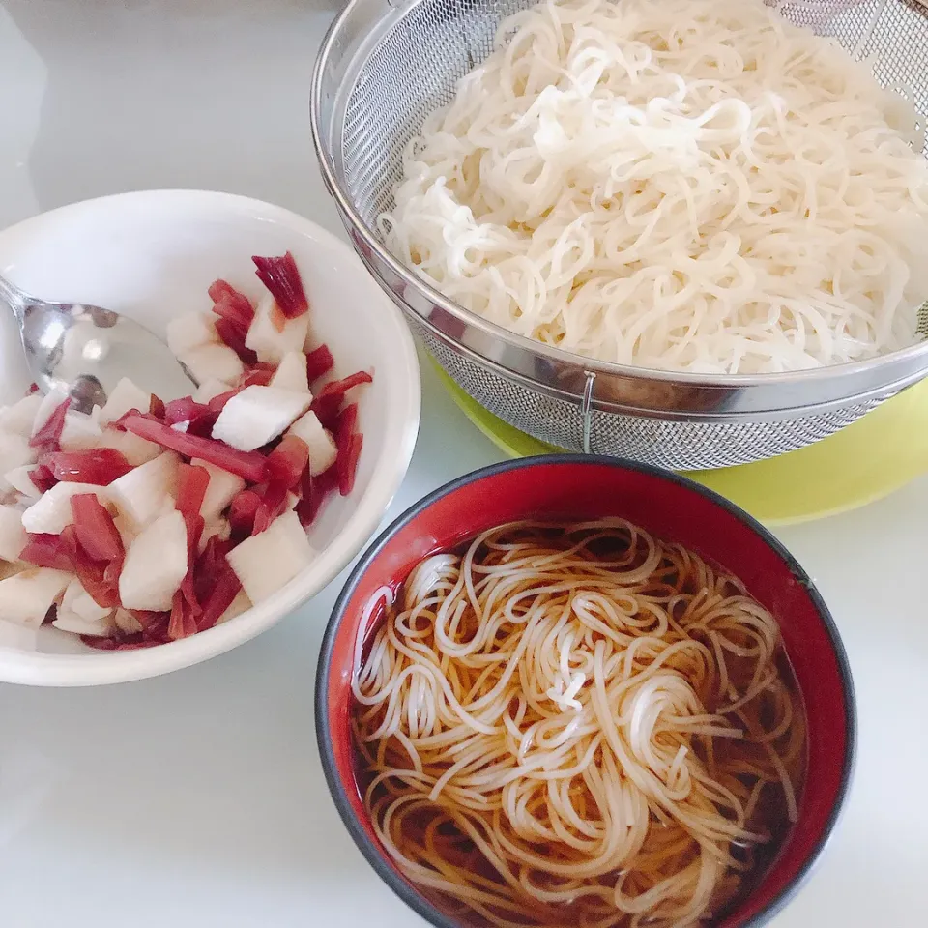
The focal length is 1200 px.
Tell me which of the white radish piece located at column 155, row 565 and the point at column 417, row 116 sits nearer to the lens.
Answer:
the white radish piece located at column 155, row 565
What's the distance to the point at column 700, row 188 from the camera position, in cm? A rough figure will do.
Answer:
31 centimetres
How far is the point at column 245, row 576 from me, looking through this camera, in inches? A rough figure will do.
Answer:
11 inches
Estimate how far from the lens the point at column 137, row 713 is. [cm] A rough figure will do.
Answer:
31 centimetres
